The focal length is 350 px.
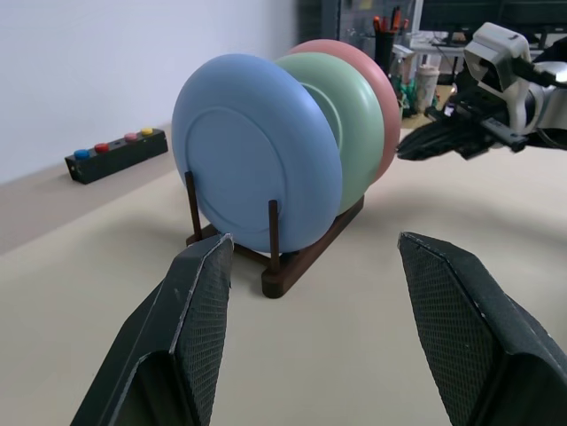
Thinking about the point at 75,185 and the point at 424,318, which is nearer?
the point at 424,318

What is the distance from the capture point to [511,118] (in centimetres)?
33.1

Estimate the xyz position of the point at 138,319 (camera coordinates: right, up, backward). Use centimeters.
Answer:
(-2.7, -1.9, -6.5)

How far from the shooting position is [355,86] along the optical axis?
292 mm

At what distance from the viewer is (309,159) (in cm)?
24.9

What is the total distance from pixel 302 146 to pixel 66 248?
27.2 centimetres

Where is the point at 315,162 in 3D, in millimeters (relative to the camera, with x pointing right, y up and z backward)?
(24, 38, -251)

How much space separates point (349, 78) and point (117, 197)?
32.9cm

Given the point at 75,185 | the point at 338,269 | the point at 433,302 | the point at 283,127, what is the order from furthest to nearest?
the point at 75,185 → the point at 338,269 → the point at 283,127 → the point at 433,302

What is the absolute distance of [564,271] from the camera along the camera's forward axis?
12.80 inches

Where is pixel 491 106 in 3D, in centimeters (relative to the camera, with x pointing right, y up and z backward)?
(20.1, 10.5, -33.1)

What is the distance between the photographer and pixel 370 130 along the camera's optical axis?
29.9 cm

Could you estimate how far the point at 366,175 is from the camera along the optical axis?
1.048 feet

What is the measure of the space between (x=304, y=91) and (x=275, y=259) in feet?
0.447

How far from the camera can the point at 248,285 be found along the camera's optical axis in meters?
0.309

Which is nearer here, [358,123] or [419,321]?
[419,321]

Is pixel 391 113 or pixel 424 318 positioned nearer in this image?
pixel 424 318

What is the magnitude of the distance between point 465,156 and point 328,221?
184 millimetres

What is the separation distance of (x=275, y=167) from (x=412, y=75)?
820mm

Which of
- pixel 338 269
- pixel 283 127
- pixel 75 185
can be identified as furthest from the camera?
pixel 75 185

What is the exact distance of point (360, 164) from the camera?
309 mm

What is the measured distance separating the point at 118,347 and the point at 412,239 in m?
0.075

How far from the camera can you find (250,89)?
24.7 cm
